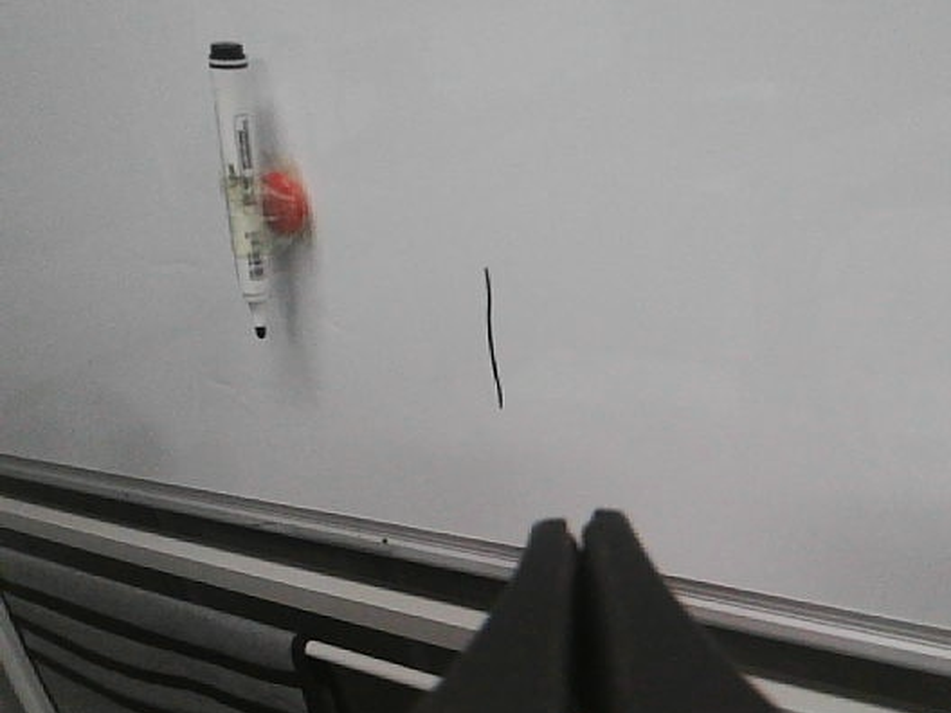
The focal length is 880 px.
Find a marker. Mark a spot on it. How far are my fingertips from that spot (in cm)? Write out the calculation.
Where the fingertips would meet: at (589, 580), depth: about 11.7 cm
Marker: at (229, 72), depth: about 37.4 cm
Forward = object depth - fingertip depth = 37.4 - 11.7 = 25.7 cm
Right of the fingertips: about -15.0 cm
Down from the fingertips: about -14.5 cm
Straight-line distance = sqrt(forward^2 + right^2 + down^2) = sqrt(25.7^2 + (-15.0)^2 + (-14.5)^2) = 33.1 cm
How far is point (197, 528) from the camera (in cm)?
59.4
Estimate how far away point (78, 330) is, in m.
0.549
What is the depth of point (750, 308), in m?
0.324
